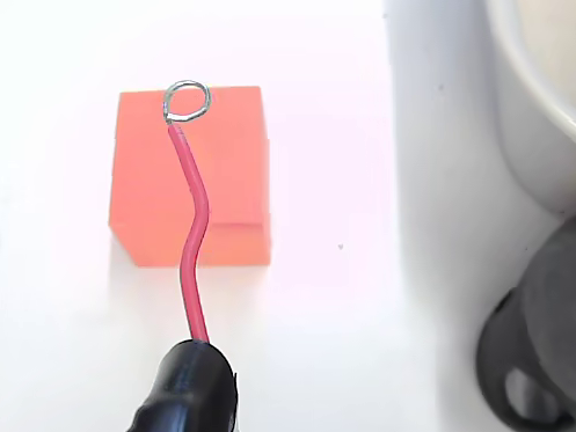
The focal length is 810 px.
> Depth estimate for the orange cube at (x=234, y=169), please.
About 25.5cm.
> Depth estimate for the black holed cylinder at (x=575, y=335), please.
About 20.4cm.
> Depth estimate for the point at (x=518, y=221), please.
About 29.4cm.
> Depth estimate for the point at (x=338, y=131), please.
About 31.4cm.
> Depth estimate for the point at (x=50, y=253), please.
About 29.6cm.
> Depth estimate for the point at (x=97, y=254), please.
About 29.5cm.
